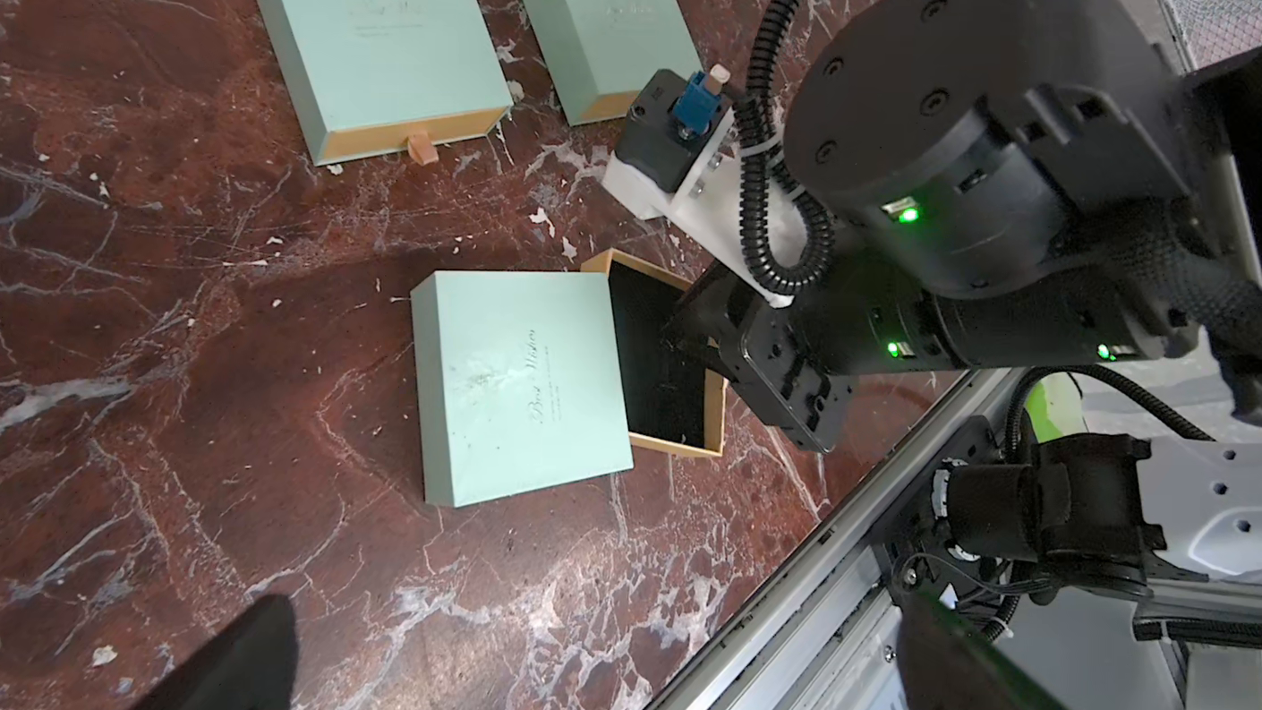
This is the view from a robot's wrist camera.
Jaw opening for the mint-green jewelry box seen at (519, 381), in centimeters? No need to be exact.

9cm

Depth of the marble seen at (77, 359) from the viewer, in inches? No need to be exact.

8in

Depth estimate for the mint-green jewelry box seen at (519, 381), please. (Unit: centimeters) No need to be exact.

27cm

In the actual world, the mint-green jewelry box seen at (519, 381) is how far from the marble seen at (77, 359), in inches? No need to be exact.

6in

